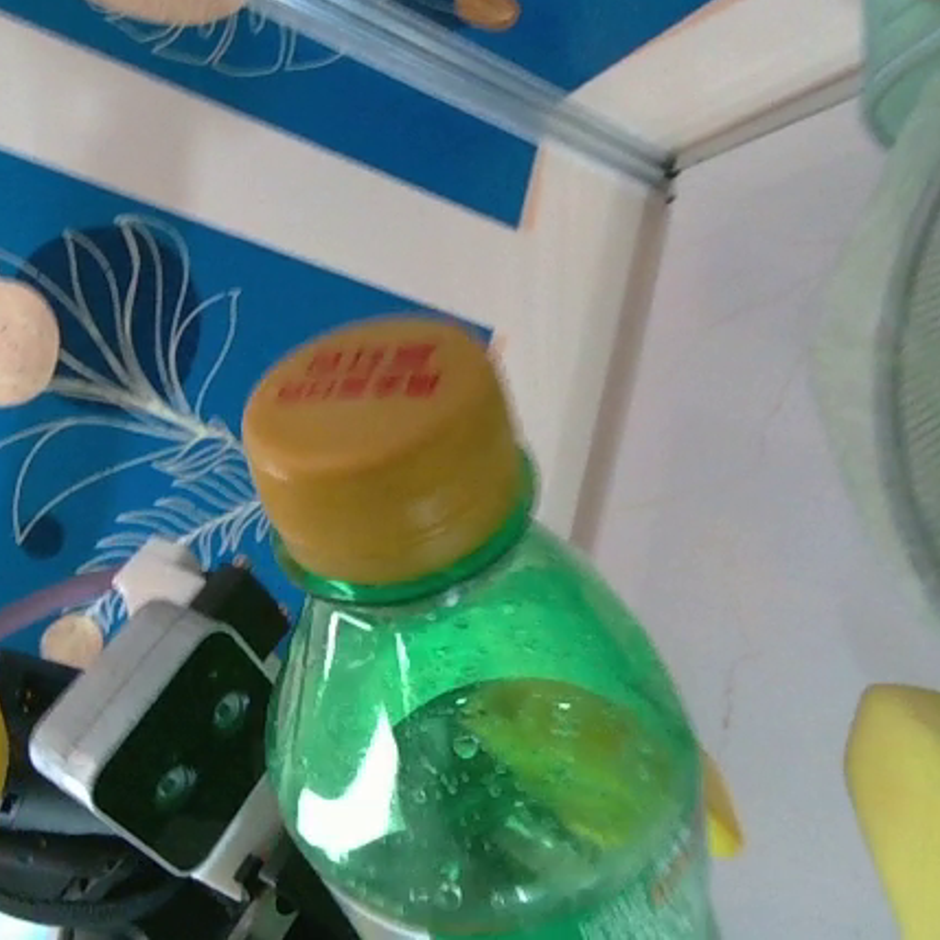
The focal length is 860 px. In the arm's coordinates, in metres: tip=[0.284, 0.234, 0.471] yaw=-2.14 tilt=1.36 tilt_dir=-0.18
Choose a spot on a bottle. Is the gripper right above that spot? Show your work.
Bottle: at (485, 759)
Where the gripper would land: (515, 738)
Offset right in the image: about -0.005 m
Offset up in the image: about -0.001 m
Image right, in the arm's axes = (cos(yaw), sin(yaw)) = (cos(-2.14), sin(-2.14)) = (-0.539, -0.842)
Image up, in the arm's axes = (-sin(yaw), cos(yaw)) = (0.842, -0.539)
Move = offset right * image right + offset up * image up = -0.005 * (-0.539, -0.842) + (-0.001) * (0.842, -0.539) = (0.002, 0.005) m
Target = tip + move = (0.284, 0.234) + (0.002, 0.005) = (0.286, 0.239) m
Length of the move = sqrt(0.002^2 + 0.005^2) = 0.005 m
Lined up (within 0.02 m)? 0.005 < 0.02, so yes
